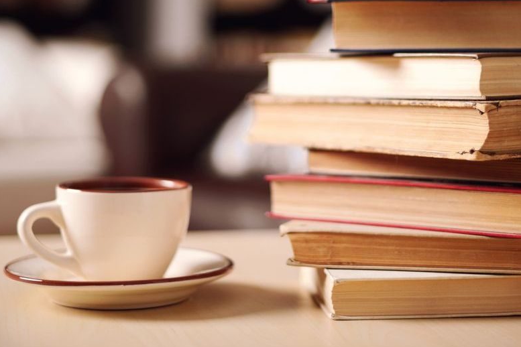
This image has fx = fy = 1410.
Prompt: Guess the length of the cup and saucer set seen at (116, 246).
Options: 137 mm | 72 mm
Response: 137 mm

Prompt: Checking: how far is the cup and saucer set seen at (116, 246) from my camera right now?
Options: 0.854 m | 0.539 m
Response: 0.854 m

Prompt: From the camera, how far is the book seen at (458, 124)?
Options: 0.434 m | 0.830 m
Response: 0.830 m

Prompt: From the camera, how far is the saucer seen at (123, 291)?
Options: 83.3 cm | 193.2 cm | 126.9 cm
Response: 83.3 cm

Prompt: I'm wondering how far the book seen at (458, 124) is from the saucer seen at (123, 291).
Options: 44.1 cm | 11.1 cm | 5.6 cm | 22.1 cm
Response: 22.1 cm

